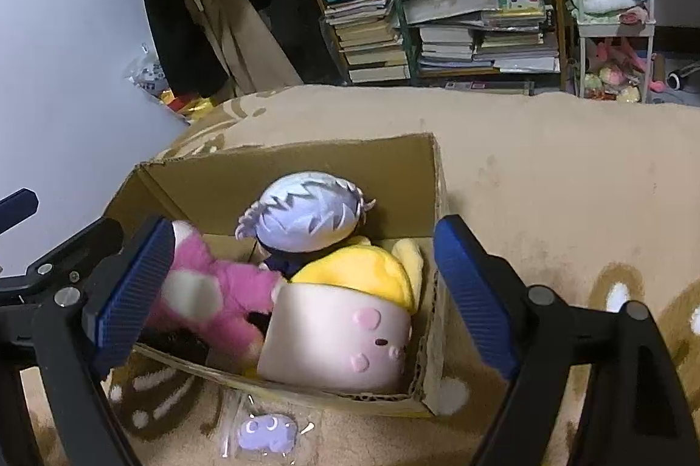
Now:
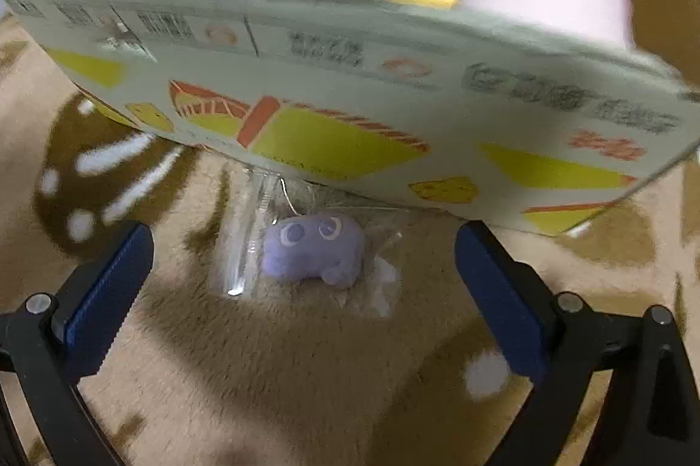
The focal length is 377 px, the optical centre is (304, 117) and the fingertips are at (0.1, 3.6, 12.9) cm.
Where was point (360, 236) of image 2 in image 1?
[291, 425]
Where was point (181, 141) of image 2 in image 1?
[192, 374]
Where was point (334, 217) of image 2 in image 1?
[274, 417]
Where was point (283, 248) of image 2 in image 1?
[248, 434]
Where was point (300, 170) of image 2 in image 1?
[259, 391]
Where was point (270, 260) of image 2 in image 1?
[242, 440]
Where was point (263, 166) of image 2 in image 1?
[239, 388]
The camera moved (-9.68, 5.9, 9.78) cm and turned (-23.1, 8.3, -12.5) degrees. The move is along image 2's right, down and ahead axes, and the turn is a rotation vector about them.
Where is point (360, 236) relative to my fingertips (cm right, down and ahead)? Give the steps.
Same point in image 1: (291, 425)
Lens distortion: too large to triangulate
Depth ≈ 14.4 cm
Right of the camera ≈ 2.2 cm
Down from the camera ≈ 4.7 cm
Offset = (right, down, depth) − fingertips = (2.2, 4.7, 14.4) − (0.1, 3.6, 12.9) = (2.1, 1.1, 1.5) cm
Would the fingertips close on that exact spot? maybe
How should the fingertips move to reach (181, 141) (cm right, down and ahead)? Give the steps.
Same point in image 1: (192, 374)
Lens distortion: too large to triangulate
Depth ≈ 17.9 cm
Right of the camera ≈ -6.1 cm
Down from the camera ≈ 1.2 cm
Offset = (right, down, depth) − fingertips = (-6.1, 1.2, 17.9) − (0.1, 3.6, 12.9) = (-6.2, -2.4, 5.0) cm
Would the fingertips close on that exact spot? no
